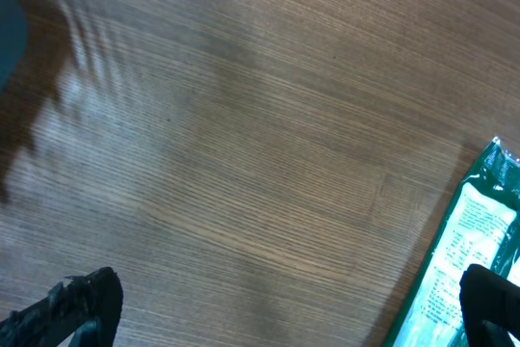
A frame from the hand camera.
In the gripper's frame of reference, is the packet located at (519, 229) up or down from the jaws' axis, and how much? Down 88 mm
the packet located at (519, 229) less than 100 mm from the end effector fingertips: No
